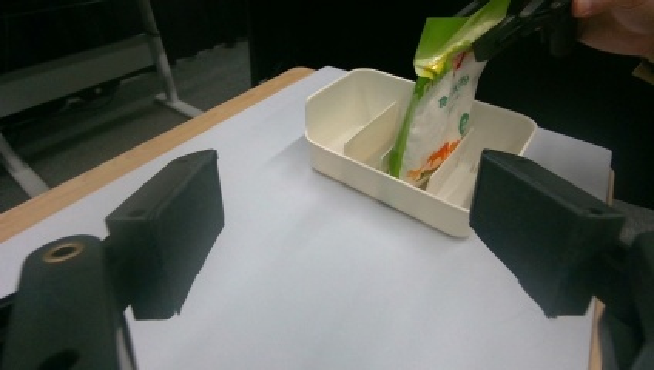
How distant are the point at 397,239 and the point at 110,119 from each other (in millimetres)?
1915

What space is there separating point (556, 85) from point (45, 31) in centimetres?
210.4

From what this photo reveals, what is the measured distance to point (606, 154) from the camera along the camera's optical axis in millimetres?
472

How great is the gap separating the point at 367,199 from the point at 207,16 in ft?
7.994

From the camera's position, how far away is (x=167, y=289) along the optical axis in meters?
0.074

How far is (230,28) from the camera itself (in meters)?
2.524

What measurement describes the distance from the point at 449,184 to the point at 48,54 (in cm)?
199.8

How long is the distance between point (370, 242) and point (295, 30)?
1.338 m

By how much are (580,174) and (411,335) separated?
0.341 m

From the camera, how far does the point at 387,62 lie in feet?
4.112

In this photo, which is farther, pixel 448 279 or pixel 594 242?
pixel 448 279

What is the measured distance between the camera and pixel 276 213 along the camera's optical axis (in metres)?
0.376

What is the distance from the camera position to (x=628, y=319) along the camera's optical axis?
0.206ft

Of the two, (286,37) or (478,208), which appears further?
(286,37)

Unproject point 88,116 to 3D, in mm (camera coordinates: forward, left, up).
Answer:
(1791, 1280, 367)

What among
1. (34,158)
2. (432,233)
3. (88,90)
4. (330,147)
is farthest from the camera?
(88,90)

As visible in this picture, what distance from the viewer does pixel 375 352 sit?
0.262m

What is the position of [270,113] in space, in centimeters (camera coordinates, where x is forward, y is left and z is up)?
(55.2, 9.0, 11.7)

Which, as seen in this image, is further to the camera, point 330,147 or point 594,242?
point 330,147

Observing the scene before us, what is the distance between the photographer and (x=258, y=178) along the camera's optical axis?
0.423 metres

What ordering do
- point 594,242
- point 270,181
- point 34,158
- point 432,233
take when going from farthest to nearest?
point 34,158, point 270,181, point 432,233, point 594,242

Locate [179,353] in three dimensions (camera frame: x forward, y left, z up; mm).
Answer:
(257, 113, -132)

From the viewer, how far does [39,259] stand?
0.197 feet
